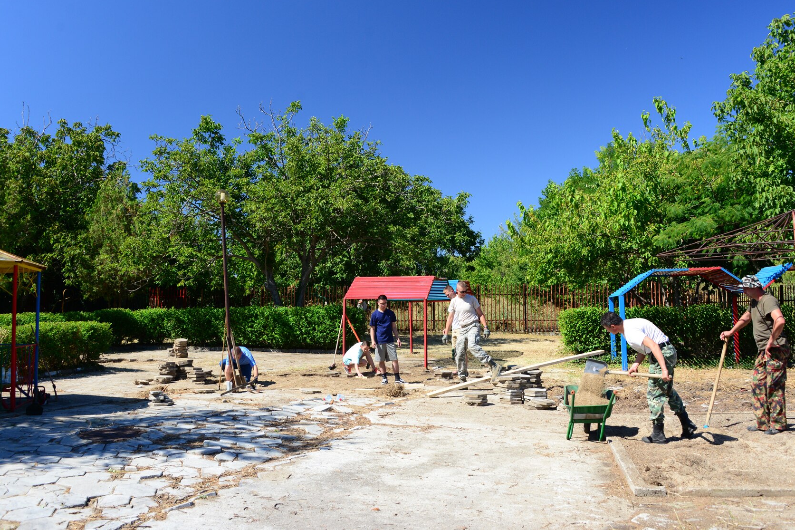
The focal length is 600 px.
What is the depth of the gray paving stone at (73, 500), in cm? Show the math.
Opposite edges: (60, 499), (89, 499)
Physical span ~ 25.2 cm
Span in the image = 89 - 60 = 29 px
Depth = focal length * physical span / span in the image = 600 * 25.2 / 29 = 521.4 cm
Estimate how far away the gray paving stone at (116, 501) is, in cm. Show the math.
Opposite edges: (97, 501), (131, 499)
Physical span ~ 28.7 cm
Span in the image = sqrt((131 - 97)**2 + (501 - 499)**2) = 34 px
Depth = focal length * physical span / span in the image = 600 * 28.7 / 34 = 506.5 cm
